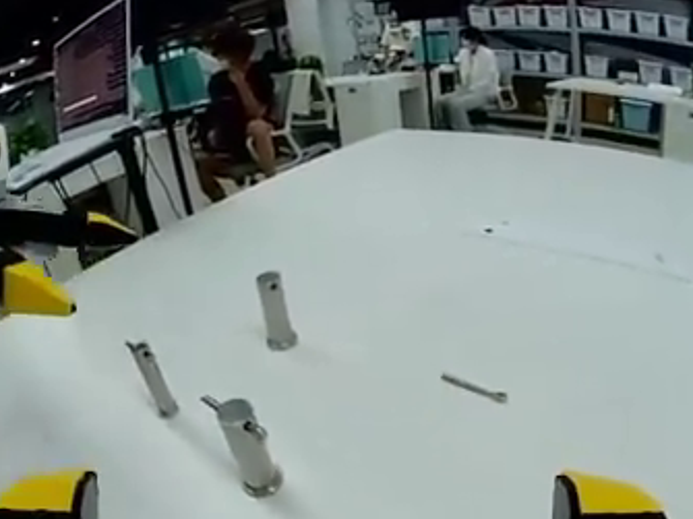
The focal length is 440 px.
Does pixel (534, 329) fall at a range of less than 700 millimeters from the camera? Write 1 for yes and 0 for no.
1
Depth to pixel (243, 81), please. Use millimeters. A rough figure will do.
2209
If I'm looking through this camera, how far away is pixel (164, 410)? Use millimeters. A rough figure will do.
295
